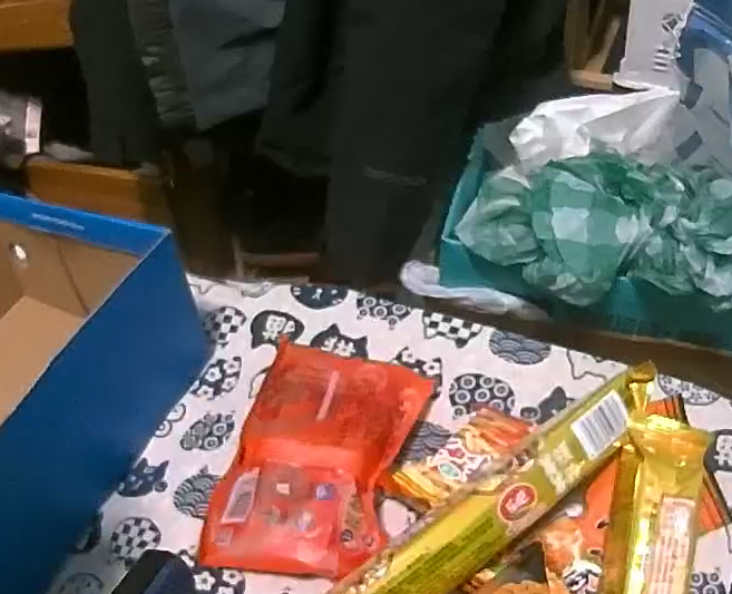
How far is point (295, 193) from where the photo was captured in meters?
0.968

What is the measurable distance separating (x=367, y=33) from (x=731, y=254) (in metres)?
0.319

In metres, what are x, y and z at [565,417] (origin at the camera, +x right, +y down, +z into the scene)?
(0.096, 0.058, 0.321)

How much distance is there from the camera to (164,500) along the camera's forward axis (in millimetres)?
381

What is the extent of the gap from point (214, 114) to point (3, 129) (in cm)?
48.6

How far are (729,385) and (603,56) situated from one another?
16.13 inches

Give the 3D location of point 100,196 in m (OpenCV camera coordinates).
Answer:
(-0.422, -0.165, 1.030)

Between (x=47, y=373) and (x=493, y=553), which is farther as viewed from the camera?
(x=47, y=373)

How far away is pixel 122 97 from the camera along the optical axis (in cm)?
73.8

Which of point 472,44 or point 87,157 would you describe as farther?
point 87,157

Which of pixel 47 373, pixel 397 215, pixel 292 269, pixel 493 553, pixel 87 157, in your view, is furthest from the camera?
pixel 87 157

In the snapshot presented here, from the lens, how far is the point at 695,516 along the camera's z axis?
0.913 feet

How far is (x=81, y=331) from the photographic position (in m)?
0.353

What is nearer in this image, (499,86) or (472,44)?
(472,44)

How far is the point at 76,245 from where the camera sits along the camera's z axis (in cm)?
46.5

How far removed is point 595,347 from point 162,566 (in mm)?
502

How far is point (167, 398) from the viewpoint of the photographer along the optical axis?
17.39 inches

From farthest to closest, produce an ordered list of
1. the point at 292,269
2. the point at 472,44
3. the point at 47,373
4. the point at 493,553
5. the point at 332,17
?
the point at 292,269 > the point at 332,17 > the point at 472,44 > the point at 47,373 > the point at 493,553

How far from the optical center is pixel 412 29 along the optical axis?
1.615 feet

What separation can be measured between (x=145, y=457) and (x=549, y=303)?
1.072 feet

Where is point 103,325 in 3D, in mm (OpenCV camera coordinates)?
(-149, 13, 370)

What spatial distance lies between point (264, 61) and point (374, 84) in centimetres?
23.3

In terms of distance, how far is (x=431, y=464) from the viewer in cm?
35.4
